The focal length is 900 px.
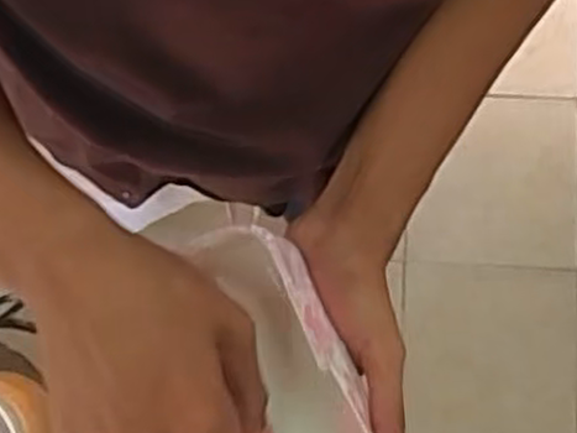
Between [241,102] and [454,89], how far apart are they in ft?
0.37

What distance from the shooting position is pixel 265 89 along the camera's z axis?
454mm

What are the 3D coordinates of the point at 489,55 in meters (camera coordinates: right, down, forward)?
(0.105, -0.084, 0.464)

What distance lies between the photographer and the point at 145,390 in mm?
368

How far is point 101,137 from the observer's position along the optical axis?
48.4 centimetres

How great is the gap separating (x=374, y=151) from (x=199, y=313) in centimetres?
14.8

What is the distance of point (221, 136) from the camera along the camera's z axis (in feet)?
1.58

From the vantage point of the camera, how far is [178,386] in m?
0.37

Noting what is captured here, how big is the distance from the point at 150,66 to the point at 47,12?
0.06m

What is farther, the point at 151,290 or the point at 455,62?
the point at 455,62

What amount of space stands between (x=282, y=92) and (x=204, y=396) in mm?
162

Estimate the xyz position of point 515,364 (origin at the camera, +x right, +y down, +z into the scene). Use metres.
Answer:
(0.402, 0.260, 1.595)

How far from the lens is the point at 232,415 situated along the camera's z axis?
392mm

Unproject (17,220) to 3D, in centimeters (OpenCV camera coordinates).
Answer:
(-11.2, 0.2, 37.6)

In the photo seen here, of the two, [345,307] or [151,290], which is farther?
[345,307]

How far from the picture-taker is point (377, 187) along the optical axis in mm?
482

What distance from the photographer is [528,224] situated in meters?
1.60

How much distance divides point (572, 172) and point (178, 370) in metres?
1.32

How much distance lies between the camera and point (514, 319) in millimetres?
1599

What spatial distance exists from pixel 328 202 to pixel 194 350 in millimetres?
151
